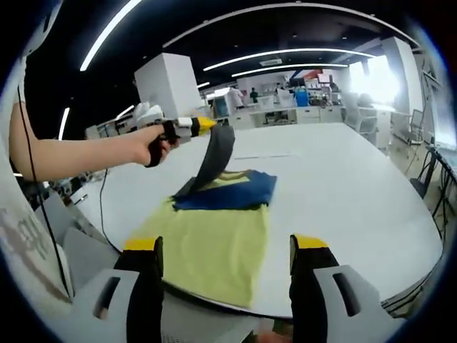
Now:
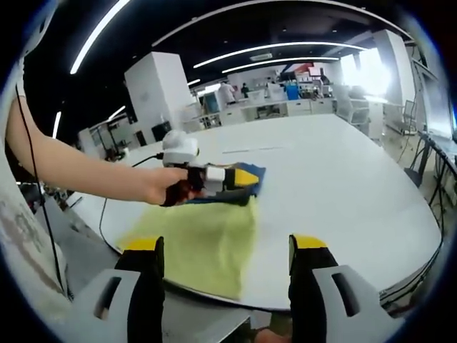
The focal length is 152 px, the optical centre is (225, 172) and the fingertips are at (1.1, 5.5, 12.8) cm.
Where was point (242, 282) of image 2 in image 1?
[253, 290]
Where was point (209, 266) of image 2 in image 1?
[219, 273]
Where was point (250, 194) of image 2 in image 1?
[262, 202]
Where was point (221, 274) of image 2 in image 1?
[232, 282]
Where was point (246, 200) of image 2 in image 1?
[257, 208]
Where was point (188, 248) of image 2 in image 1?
[196, 253]
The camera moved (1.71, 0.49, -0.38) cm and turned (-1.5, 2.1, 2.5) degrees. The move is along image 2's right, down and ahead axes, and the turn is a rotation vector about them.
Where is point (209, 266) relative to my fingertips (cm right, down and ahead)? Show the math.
In image 1: (219, 273)
Lens distortion: too large to triangulate
Estimated depth ≈ 23.5 cm
Right of the camera ≈ -2.9 cm
Down from the camera ≈ 17.2 cm
From the fingertips = (right, down, depth) − fingertips = (-2.9, 17.2, 23.5) − (1.1, 5.5, 12.8) = (-4.0, 11.7, 10.7) cm
Between the fingers? no
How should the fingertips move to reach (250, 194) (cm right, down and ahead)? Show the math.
In image 1: (262, 202)
Lens distortion: small
With the camera's turn undone = (262, 202) rotated by (1.5, -2.1, -2.5) degrees = (257, 196)
Disparity in x = 257 − 250 = 7 px, too small to triangulate
Estimated depth ≈ 37.2 cm
Right of the camera ≈ 6.4 cm
Down from the camera ≈ 5.5 cm
From the fingertips = (right, down, depth) − fingertips = (6.4, 5.5, 37.2) − (1.1, 5.5, 12.8) = (5.3, 0.0, 24.4) cm
Between the fingers? no
